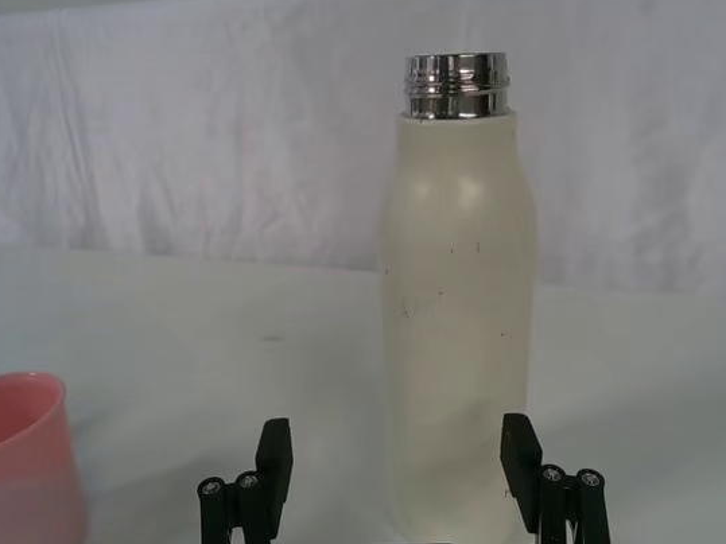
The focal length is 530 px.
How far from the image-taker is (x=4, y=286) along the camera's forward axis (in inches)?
25.17

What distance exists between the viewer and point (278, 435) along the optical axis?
16.2 centimetres

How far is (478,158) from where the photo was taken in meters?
0.191

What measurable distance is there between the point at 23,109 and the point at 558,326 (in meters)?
0.768

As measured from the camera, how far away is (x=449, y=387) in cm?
21.4

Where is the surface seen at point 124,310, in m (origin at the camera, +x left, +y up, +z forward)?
(0.244, -0.039, 0.548)

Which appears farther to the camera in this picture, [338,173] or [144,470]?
[338,173]

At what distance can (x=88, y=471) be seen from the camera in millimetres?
328

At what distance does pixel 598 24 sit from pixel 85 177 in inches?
26.96

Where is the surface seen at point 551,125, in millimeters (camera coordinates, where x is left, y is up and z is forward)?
(-197, 153, 545)

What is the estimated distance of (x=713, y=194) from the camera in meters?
0.522

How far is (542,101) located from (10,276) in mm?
664

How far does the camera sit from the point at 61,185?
0.780 meters

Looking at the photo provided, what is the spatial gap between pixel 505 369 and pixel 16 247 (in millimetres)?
805

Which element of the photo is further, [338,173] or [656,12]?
[338,173]

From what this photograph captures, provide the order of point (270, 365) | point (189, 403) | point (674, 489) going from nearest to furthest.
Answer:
point (674, 489) < point (189, 403) < point (270, 365)

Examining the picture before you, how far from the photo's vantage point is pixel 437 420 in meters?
0.222

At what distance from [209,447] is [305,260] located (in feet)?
1.239

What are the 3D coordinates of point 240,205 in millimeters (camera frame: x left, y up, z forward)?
(160, 88, 698)

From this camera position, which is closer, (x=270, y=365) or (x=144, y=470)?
(x=144, y=470)

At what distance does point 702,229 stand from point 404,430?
1.518 ft

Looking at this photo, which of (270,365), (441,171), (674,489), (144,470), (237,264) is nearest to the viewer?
(441,171)

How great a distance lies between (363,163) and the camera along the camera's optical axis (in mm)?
623
